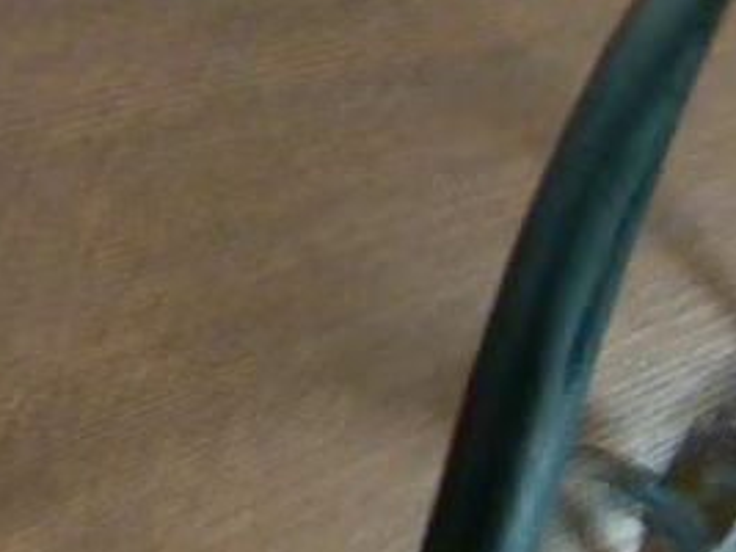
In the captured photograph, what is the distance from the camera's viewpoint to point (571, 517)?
172 millimetres

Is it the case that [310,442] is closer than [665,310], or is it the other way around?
[310,442]

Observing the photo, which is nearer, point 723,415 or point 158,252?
point 158,252

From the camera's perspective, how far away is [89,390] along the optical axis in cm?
15.3

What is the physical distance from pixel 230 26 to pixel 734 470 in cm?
13.6

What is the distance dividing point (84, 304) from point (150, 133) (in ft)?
0.107

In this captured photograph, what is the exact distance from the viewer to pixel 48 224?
0.156 meters

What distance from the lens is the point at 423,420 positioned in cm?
16.7

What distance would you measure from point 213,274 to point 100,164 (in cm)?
2.7

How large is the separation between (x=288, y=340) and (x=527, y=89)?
7.2 centimetres

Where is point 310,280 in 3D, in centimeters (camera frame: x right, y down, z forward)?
(-1.0, 0.1, 16.6)

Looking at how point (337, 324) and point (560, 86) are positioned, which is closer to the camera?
point (337, 324)

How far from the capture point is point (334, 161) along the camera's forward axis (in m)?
0.171

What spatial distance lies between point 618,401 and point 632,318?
0.018 m

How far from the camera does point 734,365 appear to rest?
0.187 meters

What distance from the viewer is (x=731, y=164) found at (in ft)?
0.642

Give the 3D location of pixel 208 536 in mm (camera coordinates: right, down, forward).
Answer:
(-27, 45, 154)

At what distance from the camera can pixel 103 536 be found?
150 millimetres

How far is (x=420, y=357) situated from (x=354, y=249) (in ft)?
0.078

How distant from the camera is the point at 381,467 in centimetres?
16.4

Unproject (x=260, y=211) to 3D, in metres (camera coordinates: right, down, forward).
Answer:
(-0.019, -0.012, 0.166)
